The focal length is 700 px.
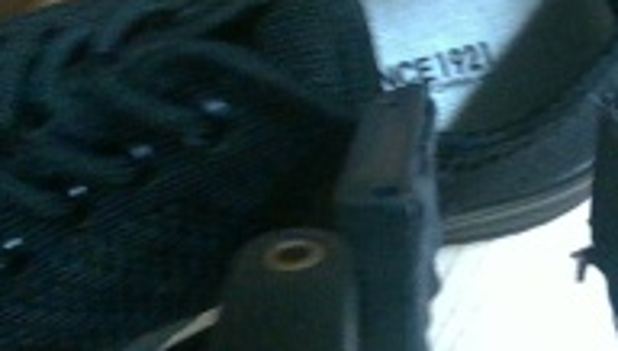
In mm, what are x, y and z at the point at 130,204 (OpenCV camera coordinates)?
(-34, 5, 149)

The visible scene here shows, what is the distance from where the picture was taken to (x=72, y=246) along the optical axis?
5.92 inches

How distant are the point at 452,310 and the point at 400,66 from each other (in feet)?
0.30

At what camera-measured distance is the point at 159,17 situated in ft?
0.48

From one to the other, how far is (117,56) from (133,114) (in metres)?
0.01

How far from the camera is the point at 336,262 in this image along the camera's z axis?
0.247 feet

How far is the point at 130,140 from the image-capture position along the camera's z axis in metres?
0.15

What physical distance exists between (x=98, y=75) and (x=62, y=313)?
4.7 centimetres

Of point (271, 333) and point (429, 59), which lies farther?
point (429, 59)

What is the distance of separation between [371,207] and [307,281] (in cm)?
1.1

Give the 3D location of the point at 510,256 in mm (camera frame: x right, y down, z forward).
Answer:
(62, 25, 210)

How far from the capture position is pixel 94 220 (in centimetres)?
15.0

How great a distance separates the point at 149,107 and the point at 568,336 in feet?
0.45

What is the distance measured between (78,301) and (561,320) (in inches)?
5.20

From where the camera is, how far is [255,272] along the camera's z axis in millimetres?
75

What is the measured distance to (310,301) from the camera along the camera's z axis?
70mm

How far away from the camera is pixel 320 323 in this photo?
6.7cm

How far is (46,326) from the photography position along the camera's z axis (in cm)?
15.1

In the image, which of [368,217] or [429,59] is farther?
[429,59]

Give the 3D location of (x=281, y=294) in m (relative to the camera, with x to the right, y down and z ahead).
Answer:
(-0.002, 0.012, 0.071)
